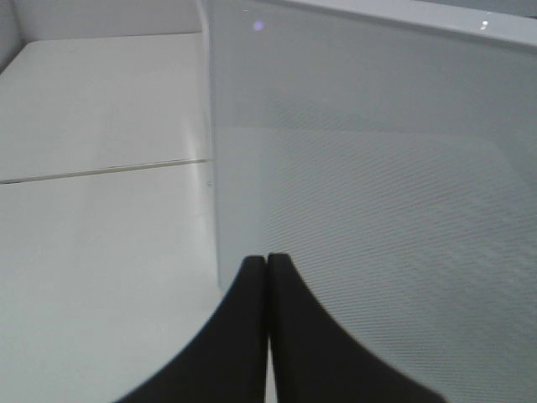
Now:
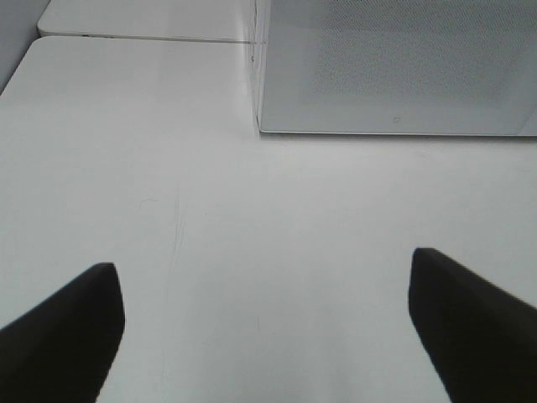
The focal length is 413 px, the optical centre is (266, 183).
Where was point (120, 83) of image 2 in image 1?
[21, 248]
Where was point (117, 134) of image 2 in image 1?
[5, 343]
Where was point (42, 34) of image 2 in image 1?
out of view
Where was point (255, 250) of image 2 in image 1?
out of view
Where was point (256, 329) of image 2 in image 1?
out of view
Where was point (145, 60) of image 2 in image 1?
[62, 207]
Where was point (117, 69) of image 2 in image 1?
[18, 226]
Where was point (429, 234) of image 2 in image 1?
out of view
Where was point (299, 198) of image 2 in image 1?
out of view
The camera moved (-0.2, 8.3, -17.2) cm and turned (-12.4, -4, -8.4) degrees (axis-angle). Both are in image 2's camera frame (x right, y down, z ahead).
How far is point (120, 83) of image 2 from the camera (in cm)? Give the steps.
Match in image 1: (21, 248)
Lens distortion: small
Without the rotation = (21, 248) rotated by (12.4, 4, 8.4) degrees = (59, 125)
Disparity in x = 59 - 120 = -61 px
Pixels from centre = 59 - 266 = -207 px
Depth = (focal length * move right - pixels from centre * move ahead) / disparity = (413 * (-0.2) - (-207) * (-17.2)) / (-61) = (-82.6 - 3560.4) / (-61) = -3643 / (-61) = 59.7 cm
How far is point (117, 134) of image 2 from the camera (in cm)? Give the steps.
Match in image 1: (5, 343)
Lens distortion: small
Without the rotation = (5, 343) rotated by (12.4, 4, 8.4) degrees = (42, 209)
Disparity in x = 42 - 117 = -75 px
Pixels from centre = 42 - 266 = -224 px
Depth = (focal length * move right - pixels from centre * move ahead) / disparity = (413 * (-0.2) - (-224) * (-17.2)) / (-75) = (-82.6 - 3852.8) / (-75) = -3935.4 / (-75) = 52.5 cm
